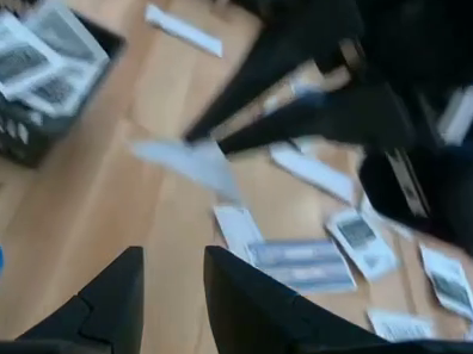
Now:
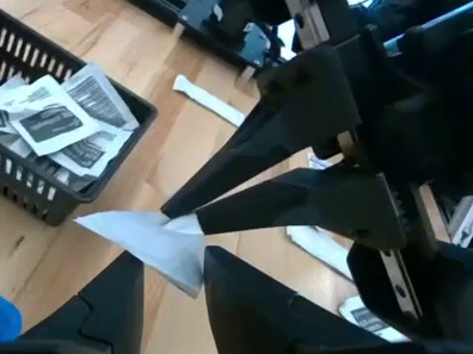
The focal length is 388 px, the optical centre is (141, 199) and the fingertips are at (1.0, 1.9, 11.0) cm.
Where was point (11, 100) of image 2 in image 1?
out of view
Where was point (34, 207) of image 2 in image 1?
[9, 152]
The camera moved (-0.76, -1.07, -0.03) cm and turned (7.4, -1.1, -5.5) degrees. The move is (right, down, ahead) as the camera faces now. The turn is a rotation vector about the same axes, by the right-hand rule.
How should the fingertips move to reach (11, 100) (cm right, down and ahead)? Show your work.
Match in image 1: out of view, so can't triangulate
Depth ≈ 24.9 cm
Right of the camera = (x - centre x) · depth / focal length = (11 - 141) · 24.9 / 388 = -8.3 cm
Down from the camera = (y - centre y) · depth / focal length = (100 - 199) · 24.9 / 388 = -6.4 cm
Offset = (right, down, depth) - fingertips = (-8.3, -6.4, 24.9) - (1.0, 1.9, 11.0) = (-9.3, -8.3, 13.9) cm
Between the fingers? no
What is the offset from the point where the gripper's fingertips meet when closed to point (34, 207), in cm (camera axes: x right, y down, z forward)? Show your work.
Match in image 1: (9, 152)
Lens distortion: small, but the shift is too small to rely on once the turn is undone
Depth ≈ 23.4 cm
Right of the camera = (x - centre x) · depth / focal length = (34 - 141) · 23.4 / 388 = -6.5 cm
Down from the camera = (y - centre y) · depth / focal length = (207 - 199) · 23.4 / 388 = 0.5 cm
Offset = (right, down, depth) - fingertips = (-6.5, 0.5, 23.4) - (1.0, 1.9, 11.0) = (-7.5, -1.4, 12.4) cm
Between the fingers? no
